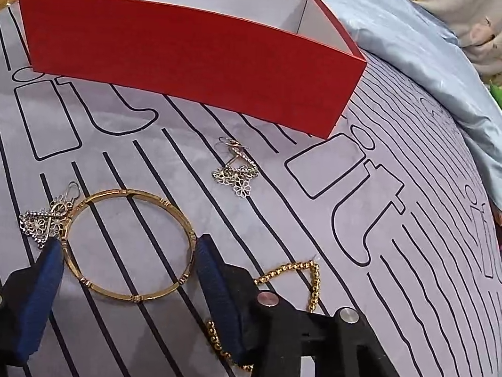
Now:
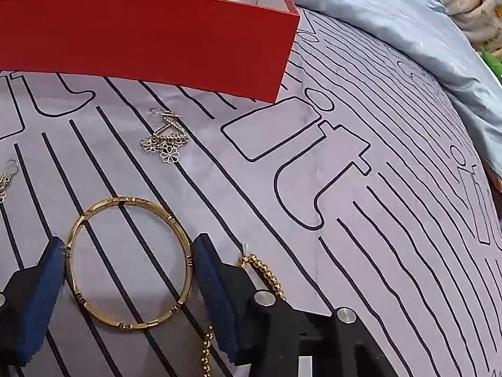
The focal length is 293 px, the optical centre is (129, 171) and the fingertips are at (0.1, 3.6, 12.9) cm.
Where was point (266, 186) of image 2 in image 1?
[325, 224]
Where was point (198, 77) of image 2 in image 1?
[257, 106]
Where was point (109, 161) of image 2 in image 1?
[181, 191]
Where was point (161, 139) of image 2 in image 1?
[233, 172]
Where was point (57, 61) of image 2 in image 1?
[107, 71]
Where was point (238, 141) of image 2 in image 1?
[300, 177]
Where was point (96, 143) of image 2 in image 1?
[165, 170]
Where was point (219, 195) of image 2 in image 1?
[287, 231]
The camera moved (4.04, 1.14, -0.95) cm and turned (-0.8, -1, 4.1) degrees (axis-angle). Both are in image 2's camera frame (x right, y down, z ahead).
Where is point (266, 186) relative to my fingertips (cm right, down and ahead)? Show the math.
Same point in image 1: (325, 224)
Lens distortion: too large to triangulate
Estimated depth ≈ 14.1 cm
Right of the camera ≈ 7.2 cm
Down from the camera ≈ 0.8 cm
Offset = (right, down, depth) − fingertips = (7.2, 0.8, 14.1) − (0.1, 3.6, 12.9) = (7.1, -2.8, 1.2) cm
Between the fingers? no
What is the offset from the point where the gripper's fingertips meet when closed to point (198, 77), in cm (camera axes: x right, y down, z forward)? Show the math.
Same point in image 1: (257, 106)
Lens distortion: too large to triangulate
Estimated depth ≈ 17.9 cm
Right of the camera ≈ 4.4 cm
Down from the camera ≈ -6.1 cm
Offset = (right, down, depth) − fingertips = (4.4, -6.1, 17.9) − (0.1, 3.6, 12.9) = (4.3, -9.7, 5.0) cm
Between the fingers? no
